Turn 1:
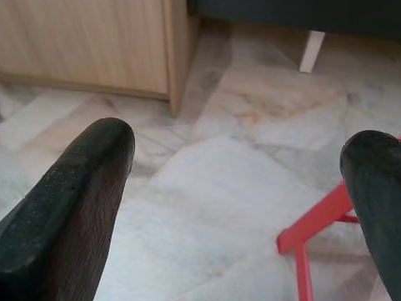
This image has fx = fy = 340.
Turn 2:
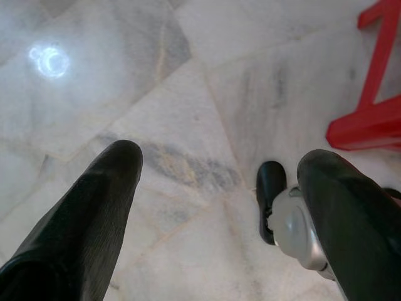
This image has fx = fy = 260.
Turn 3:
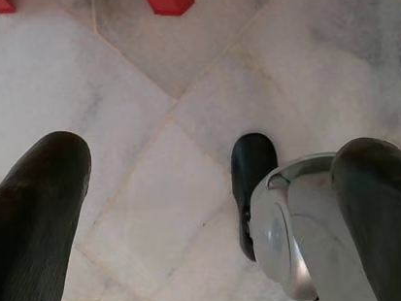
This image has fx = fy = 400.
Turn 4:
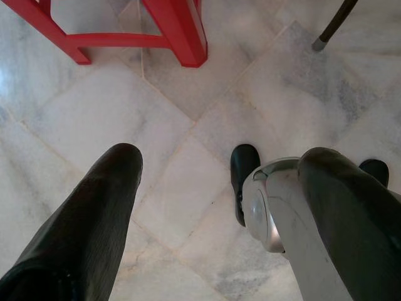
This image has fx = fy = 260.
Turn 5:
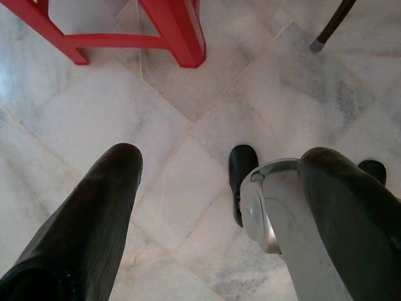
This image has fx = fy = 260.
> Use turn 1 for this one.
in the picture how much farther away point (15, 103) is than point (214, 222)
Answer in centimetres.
17.5
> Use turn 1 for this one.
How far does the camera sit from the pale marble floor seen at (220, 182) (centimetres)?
82.9
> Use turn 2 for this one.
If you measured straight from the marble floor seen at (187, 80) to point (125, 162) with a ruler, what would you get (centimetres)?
56.9
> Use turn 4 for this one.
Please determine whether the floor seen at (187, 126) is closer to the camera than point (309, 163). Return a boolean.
false
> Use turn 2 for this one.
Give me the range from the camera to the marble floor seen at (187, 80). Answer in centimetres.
62.9
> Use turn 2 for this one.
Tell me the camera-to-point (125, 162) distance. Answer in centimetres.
8.8
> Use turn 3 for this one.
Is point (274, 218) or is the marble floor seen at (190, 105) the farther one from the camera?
marble floor seen at (190, 105)
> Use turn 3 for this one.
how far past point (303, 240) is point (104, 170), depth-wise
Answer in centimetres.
39.3
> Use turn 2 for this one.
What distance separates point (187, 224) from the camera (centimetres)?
60.4
